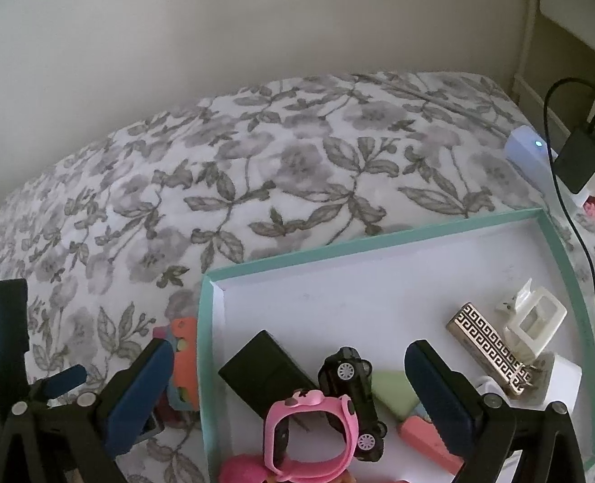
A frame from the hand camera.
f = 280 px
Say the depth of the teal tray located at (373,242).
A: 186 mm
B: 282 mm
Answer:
A
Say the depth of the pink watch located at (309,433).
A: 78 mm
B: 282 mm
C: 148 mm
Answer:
C
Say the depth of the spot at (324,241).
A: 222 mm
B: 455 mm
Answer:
A
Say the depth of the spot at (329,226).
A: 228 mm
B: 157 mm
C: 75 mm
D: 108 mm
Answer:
A
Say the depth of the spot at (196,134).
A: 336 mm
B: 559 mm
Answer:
A
